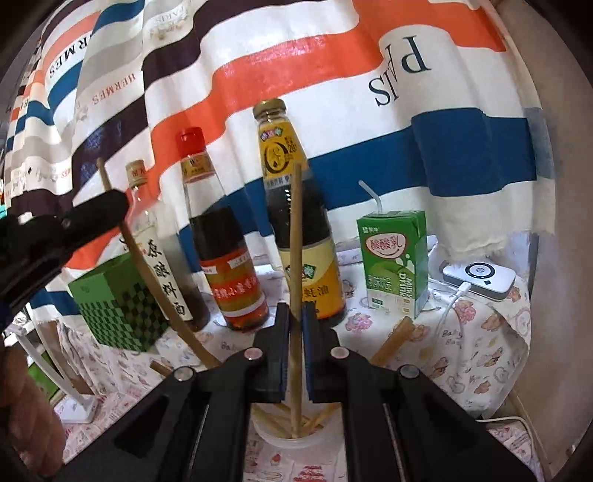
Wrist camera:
What's the depth to the green milk carton at 393,259?
approximately 210 mm
Of the green checkered box at 118,304 and pixel 463,311, is the latter farther from the camera? (yes/no)
no
Estimate depth: pixel 444,294.
approximately 215 mm
